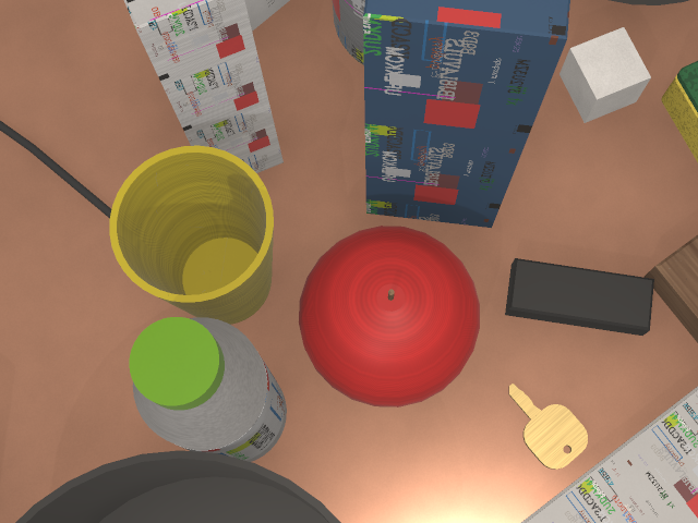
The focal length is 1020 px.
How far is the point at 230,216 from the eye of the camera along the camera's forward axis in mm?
484

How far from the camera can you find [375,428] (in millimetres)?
490

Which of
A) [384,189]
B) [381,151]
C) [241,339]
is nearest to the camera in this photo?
[241,339]

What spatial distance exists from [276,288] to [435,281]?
0.344ft

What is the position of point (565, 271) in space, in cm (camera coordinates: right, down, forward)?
(10.5, 0.5, 49.1)

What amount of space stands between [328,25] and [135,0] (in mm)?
203

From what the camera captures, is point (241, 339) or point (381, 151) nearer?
point (241, 339)

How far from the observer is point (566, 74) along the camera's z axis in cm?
52.5

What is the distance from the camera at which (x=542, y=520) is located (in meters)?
0.46

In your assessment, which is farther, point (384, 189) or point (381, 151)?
point (384, 189)

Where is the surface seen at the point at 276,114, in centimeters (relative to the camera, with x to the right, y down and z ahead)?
(-3.8, -7.7, 53.3)

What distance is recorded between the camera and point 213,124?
0.45 m

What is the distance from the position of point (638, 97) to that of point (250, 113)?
207mm

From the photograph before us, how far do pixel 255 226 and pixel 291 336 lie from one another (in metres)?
0.06

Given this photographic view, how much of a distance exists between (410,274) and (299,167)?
0.12 meters

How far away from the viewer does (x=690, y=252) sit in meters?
0.48

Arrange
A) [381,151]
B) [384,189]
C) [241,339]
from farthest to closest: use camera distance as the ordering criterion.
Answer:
[384,189] → [381,151] → [241,339]

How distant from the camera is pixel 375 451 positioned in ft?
1.60

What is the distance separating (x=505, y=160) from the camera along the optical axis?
421mm

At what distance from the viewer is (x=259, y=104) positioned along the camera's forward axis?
44.8 cm

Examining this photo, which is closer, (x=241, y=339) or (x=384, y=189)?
(x=241, y=339)

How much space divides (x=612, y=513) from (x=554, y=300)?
0.10 meters

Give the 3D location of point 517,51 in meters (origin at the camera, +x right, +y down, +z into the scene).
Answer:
(0.054, -0.068, 0.327)
